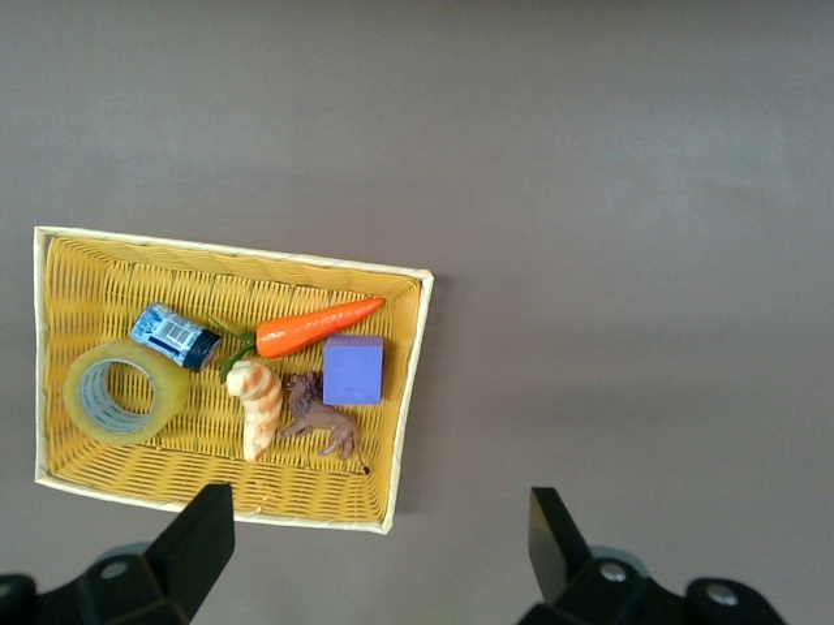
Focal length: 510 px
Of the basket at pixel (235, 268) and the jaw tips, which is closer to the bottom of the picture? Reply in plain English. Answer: The jaw tips are closer to the bottom edge than the basket at pixel (235, 268).
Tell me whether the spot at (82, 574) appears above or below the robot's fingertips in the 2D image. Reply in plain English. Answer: The spot at (82, 574) appears below the robot's fingertips in the 2D image.
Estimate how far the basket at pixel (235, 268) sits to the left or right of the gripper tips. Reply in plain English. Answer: Lining my fingers up with the basket at pixel (235, 268) takes a sideways move of 180 mm to the left.
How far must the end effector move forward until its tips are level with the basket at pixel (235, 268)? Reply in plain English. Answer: Projected onto the approach axis, the distance from the fingertips to the basket at pixel (235, 268) comes to 376 mm.
